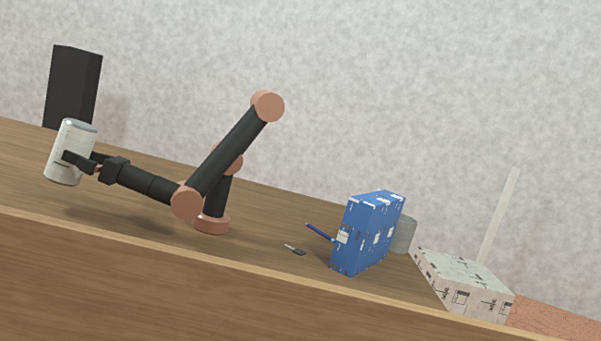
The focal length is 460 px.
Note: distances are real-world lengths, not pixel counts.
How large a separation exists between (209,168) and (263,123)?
15.2 centimetres

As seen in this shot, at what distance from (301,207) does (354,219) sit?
1.501ft

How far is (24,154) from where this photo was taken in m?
1.18

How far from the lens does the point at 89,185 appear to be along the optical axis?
1.09 meters

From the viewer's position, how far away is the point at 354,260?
0.96 metres

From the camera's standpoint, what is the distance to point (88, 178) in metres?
1.13

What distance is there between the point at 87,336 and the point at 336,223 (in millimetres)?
890

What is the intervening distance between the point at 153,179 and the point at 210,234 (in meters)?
0.18

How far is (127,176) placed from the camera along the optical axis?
35.21 inches

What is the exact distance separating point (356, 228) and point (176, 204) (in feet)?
1.22

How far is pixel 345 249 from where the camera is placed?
973 mm

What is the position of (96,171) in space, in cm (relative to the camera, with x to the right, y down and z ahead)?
(-38.4, 0.2, 86.3)

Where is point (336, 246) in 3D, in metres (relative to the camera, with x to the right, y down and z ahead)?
(0.078, 0.165, 0.984)

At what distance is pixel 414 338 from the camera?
0.54 meters

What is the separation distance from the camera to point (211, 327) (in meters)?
0.53

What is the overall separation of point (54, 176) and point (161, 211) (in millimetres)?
244

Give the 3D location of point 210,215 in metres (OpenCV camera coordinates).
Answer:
(-0.199, 0.100, 1.001)

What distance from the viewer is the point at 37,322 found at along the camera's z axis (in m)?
0.52
